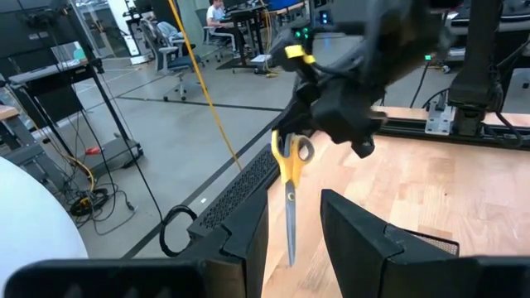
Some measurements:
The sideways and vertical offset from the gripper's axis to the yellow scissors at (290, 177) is 1.9 cm to the right and 9.3 cm down.
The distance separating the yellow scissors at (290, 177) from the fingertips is 23.6 cm.
